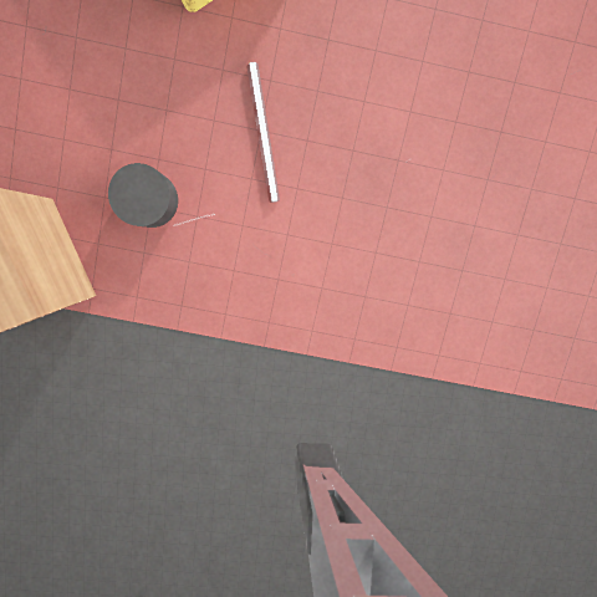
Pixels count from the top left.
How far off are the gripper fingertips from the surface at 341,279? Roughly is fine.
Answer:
5 inches
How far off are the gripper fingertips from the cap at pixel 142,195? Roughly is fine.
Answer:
4 inches
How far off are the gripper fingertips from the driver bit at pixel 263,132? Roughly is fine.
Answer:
6 inches
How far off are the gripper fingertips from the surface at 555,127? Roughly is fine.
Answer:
9 inches
